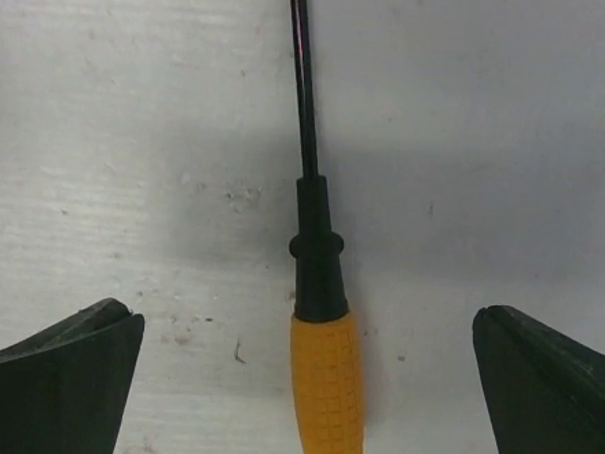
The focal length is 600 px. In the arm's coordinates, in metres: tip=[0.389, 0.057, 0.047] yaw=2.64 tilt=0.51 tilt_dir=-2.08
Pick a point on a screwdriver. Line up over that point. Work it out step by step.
Screwdriver: at (326, 348)
Where the gripper would land: (304, 263)
Gap right in the picture ≈ 0.006 m
Gap up in the picture ≈ -0.024 m
Picture right, in the arm's axes = (cos(yaw), sin(yaw)) = (cos(2.64), sin(2.64)) = (-0.877, 0.481)
Picture up, in the arm's axes = (-sin(yaw), cos(yaw)) = (-0.481, -0.877)
Move = gap right × picture right + gap up × picture up = 0.006 × (-0.877, 0.481) + (-0.024) × (-0.481, -0.877) = (0.006, 0.024) m
Target = tip + move = (0.389, 0.057) + (0.006, 0.024) = (0.395, 0.081) m
Distance to move = √(0.006² + 0.024²) = 0.025 m
Lined up to begin with (within 0.02 m)? 0.025 ≥ 0.02, so no
